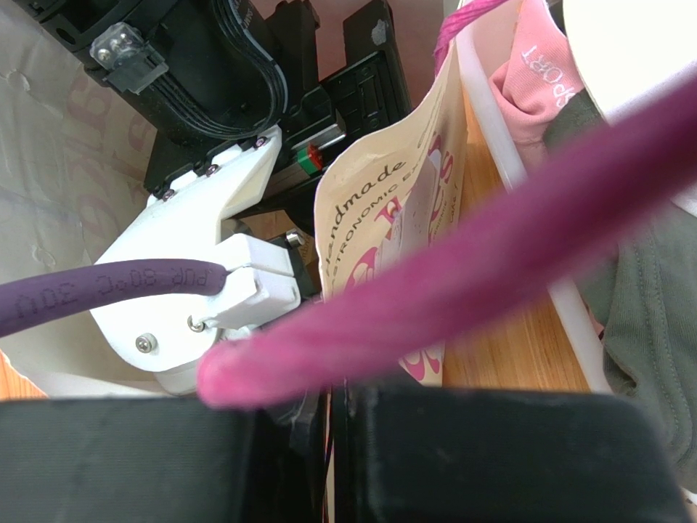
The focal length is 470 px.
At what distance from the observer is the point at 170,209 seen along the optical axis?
16.2 centimetres

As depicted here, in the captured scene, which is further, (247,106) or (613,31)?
(613,31)

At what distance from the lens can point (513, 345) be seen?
0.34 metres

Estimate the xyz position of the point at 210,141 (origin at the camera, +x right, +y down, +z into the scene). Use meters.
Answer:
(-0.050, -0.044, 0.167)

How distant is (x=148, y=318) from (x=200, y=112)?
71 mm

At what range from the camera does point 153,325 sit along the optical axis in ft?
0.45

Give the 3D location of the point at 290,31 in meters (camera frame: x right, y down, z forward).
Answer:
(-0.023, -0.089, 0.180)

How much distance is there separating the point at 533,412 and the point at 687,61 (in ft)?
0.82

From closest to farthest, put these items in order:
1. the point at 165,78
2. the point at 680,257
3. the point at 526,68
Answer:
the point at 165,78 → the point at 680,257 → the point at 526,68

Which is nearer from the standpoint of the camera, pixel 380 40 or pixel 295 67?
pixel 295 67

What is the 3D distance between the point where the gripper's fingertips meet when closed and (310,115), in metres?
0.07

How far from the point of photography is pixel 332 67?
19.7 centimetres

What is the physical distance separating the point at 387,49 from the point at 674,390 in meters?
0.18

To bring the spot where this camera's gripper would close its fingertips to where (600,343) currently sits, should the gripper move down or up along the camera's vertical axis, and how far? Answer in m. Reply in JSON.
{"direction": "down", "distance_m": 0.024}

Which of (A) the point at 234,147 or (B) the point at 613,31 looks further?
(B) the point at 613,31

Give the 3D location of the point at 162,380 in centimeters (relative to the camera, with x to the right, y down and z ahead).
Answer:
(-6.1, 3.9, 15.0)

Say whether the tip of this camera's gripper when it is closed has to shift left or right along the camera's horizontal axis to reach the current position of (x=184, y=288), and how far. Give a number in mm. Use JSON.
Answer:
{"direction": "left", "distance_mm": 32}

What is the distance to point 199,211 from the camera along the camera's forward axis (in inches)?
5.91

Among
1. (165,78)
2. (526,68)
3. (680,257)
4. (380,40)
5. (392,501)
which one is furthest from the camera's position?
(526,68)

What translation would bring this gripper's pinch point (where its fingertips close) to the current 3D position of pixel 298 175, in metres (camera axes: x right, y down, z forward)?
(-0.011, -0.046, 0.013)

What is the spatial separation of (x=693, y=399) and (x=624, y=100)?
5.43 inches

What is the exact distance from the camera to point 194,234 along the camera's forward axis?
14.6 centimetres

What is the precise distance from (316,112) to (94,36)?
71 millimetres

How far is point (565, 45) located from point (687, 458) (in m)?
0.20

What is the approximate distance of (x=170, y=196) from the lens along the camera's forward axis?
0.17 m

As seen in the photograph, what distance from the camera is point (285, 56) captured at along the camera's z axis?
0.17 meters

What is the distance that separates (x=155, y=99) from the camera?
15.4cm
